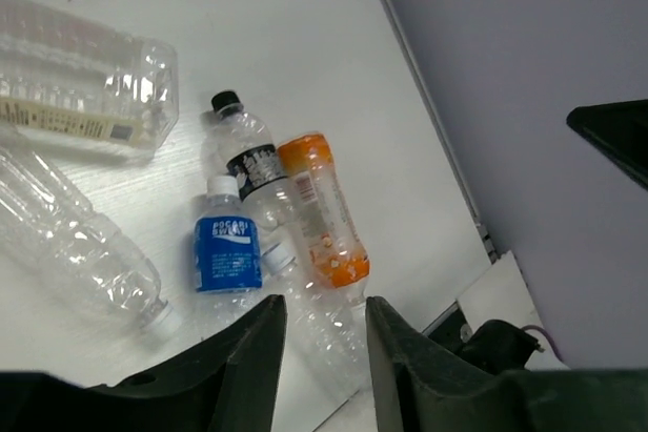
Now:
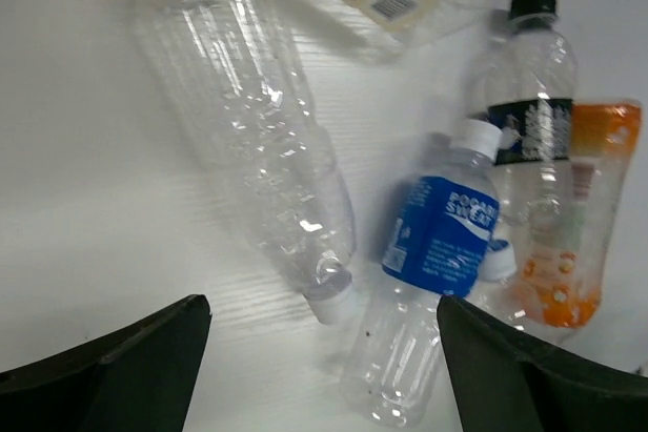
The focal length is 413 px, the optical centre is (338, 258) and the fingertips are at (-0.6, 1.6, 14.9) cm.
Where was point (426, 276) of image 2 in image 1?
[217, 280]
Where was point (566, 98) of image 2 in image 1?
[265, 144]
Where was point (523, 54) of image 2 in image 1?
[228, 130]
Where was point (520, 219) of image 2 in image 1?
[273, 224]
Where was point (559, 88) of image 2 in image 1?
[257, 141]
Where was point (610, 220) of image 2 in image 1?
[339, 203]
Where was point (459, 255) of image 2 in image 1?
[232, 258]
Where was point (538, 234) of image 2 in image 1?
[304, 232]
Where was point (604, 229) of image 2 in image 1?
[338, 210]
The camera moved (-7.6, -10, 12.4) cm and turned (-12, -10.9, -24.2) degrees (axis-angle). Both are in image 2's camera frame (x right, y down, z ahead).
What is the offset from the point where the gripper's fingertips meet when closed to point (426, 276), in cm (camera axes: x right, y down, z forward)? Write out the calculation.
Match in image 1: (217, 280)
Lens distortion: small
With the camera's turn undone = (217, 280) rotated by (12, 10.9, 24.2) degrees = (315, 161)
Parallax in y = 161 − 276 = -115 px
Pixels from centre = 161 − 258 = -97 px
Depth = (focal length × move down − pixels from centre × move ahead) ÷ parallax = (413 × (-10) − (-97) × 12.4) ÷ (-115) = (-4130 − (-1202.8)) ÷ (-115) = -2927.2 ÷ (-115) = 25.5 cm
Right of the camera = (x − centre x) × depth ÷ focal length = (426 − 338) × 25.5 ÷ 413 = 5.4 cm
Down from the camera = (y − centre y) × depth ÷ focal length = (276 − 258) × 25.5 ÷ 413 = 1.1 cm
From the fingertips = (right, down, depth) − fingertips = (5.4, 1.1, 25.5) − (-0.6, 1.6, 14.9) = (6.0, -0.5, 10.6) cm
Is that point where the fingertips would close? no
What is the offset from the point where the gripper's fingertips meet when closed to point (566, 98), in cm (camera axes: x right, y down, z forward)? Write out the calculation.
Match in image 1: (265, 144)
Lens distortion: small
With the camera's turn undone = (265, 144) rotated by (12, 10.9, 24.2) degrees = (416, 41)
Parallax in x = 416 − 566 = -150 px
Pixels from centre = 416 − 338 = 78 px
Depth = (focal length × move right − pixels from centre × move ahead) ÷ parallax = (413 × (-7.6) − 78 × 12.4) ÷ (-150) = (-3138.8 − 967.2) ÷ (-150) = -4106 ÷ (-150) = 27.4 cm
Right of the camera ≈ 15.3 cm
Down from the camera ≈ -10.8 cm
From the fingertips = (right, down, depth) − fingertips = (15.3, -10.8, 27.4) − (-0.6, 1.6, 14.9) = (15.9, -12.4, 12.5) cm
Is that point where the fingertips would close? no
